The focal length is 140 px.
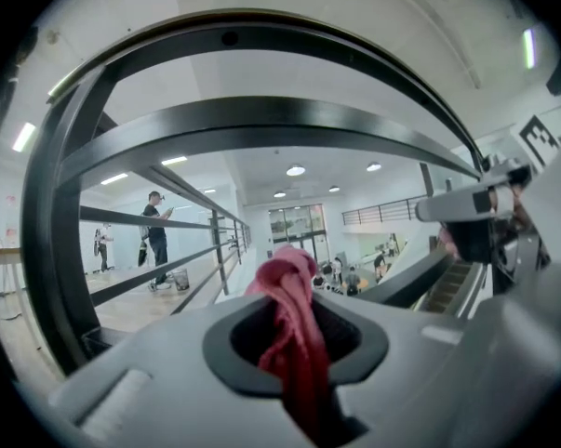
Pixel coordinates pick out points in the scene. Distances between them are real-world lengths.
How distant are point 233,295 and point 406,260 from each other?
9.296 feet

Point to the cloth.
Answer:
(292, 335)

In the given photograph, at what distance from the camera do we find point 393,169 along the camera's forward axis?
458.8cm

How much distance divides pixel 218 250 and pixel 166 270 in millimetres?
785

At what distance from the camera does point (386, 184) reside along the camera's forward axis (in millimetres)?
5029

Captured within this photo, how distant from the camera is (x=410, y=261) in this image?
2002 millimetres

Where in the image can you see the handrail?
(268, 120)

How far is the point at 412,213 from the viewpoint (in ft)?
12.96

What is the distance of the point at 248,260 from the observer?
8.720 ft

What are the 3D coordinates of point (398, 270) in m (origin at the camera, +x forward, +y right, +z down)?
(1.933, 2.054, 0.844)

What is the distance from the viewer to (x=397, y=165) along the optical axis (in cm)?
432.9

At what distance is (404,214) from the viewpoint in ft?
14.10

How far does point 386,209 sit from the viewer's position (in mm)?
5106

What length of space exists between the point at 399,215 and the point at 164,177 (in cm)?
657.7

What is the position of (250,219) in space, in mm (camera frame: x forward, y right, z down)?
(7240, -1557, -219)
